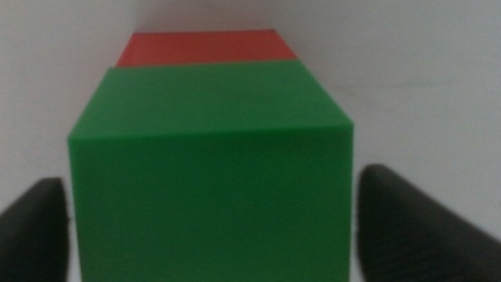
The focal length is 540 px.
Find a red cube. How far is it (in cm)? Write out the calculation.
Position in the image: (204, 48)
Endpoints: (124, 50), (286, 45)
Size in the image = √((286 − 124)² + (50 − 45)²) = 162 px
Physical size ≈ 5.1 cm
Depth = focal length × physical size ÷ size in the image = 540 × 5.1 ÷ 162 = 17.0 cm
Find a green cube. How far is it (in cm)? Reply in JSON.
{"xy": [213, 172], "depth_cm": 9.9}
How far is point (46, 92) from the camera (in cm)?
18.8
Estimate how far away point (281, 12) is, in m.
0.19
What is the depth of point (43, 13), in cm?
18.2
